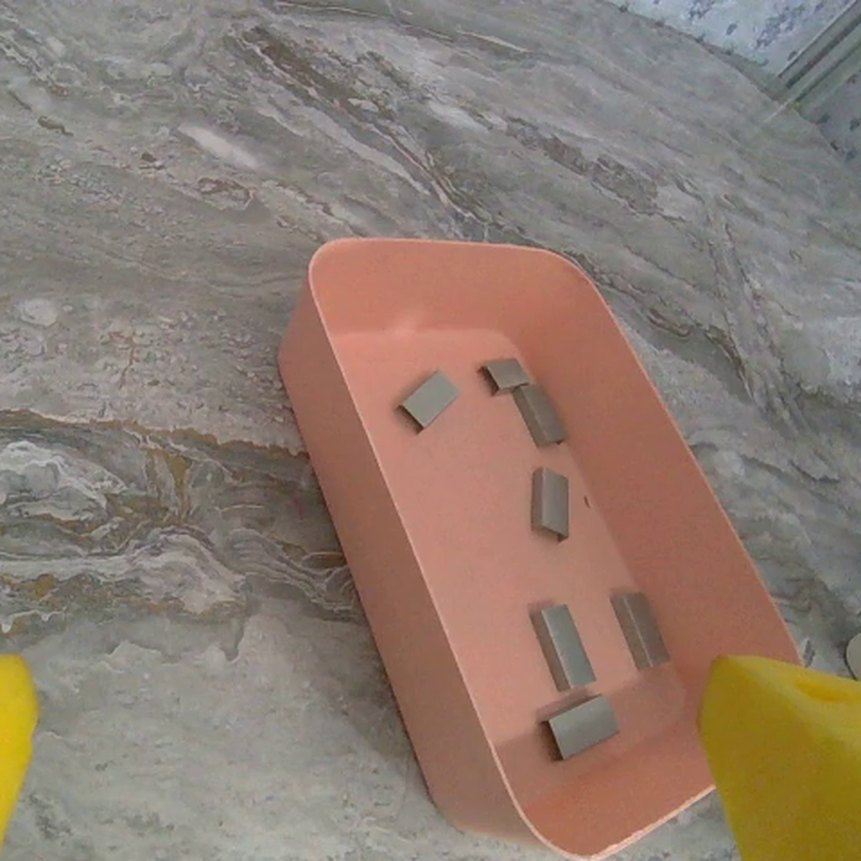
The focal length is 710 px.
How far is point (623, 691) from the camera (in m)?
0.239
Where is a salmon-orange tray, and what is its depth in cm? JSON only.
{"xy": [313, 386], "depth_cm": 21.1}
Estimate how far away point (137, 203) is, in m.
0.249
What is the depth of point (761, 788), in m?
0.080
